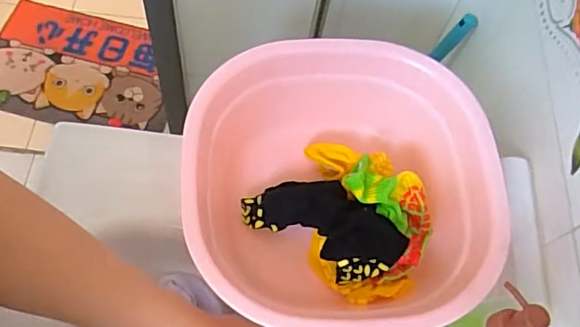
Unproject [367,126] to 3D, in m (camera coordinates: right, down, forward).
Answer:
(0.083, -0.040, 0.571)

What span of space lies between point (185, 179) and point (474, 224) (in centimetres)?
26.4

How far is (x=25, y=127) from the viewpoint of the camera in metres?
1.479

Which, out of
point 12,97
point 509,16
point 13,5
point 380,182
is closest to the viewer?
point 380,182

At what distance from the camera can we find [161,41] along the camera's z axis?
94.3 centimetres

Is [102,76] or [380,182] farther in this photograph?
[102,76]

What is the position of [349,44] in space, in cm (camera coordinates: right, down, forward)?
(5.7, -11.5, 51.6)

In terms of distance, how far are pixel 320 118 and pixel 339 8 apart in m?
0.369

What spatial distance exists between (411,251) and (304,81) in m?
0.198

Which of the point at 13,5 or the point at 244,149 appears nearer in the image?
the point at 244,149

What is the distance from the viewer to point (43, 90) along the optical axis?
1.513 meters

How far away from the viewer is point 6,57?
1539mm

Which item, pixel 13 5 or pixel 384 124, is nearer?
pixel 384 124

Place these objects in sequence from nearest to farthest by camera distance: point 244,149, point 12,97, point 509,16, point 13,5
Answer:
point 244,149
point 509,16
point 12,97
point 13,5

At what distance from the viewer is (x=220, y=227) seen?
514 millimetres

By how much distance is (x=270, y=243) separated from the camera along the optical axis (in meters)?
0.523

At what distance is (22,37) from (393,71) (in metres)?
1.478

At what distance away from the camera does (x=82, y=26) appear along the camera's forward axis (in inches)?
64.18

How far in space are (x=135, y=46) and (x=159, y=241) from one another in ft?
3.927

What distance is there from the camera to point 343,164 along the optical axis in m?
0.533

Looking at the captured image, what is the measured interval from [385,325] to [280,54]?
267mm

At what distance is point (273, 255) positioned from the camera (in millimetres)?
522

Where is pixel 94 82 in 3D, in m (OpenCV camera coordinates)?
(-0.587, -0.241, 1.538)
